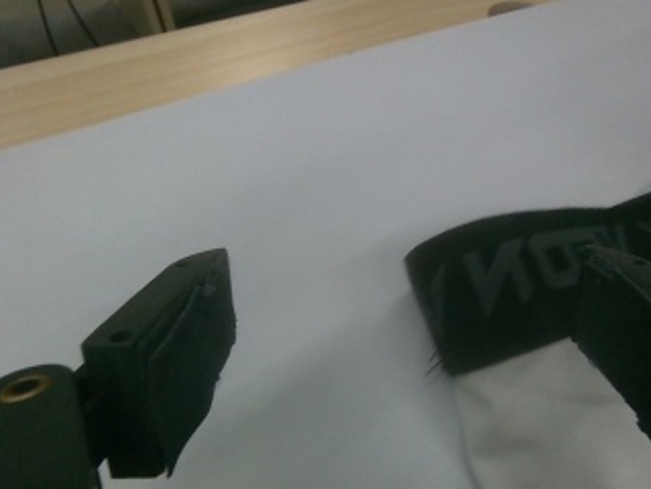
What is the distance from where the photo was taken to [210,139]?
0.628ft

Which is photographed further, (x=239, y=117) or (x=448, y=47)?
(x=448, y=47)

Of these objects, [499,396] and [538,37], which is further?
[538,37]

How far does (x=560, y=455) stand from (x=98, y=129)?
0.210 metres

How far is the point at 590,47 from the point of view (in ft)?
0.774

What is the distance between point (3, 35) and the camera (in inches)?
55.60

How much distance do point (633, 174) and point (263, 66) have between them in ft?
0.666

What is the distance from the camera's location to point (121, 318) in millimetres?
71

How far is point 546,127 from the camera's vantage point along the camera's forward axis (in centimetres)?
19.5

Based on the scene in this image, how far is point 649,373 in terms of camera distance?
0.224ft

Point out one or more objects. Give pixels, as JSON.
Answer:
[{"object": "waistband", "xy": [542, 276]}]

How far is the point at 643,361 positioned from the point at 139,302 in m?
0.085

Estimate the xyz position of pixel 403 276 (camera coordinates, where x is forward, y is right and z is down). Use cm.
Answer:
(15.0, 2.7, 1.1)

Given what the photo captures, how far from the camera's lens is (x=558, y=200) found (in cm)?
16.9

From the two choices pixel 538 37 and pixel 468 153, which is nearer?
pixel 468 153

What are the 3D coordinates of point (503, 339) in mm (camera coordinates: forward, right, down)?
(115, 48, 26)

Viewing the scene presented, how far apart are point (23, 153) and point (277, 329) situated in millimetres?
134

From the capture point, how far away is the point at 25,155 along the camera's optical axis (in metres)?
0.187
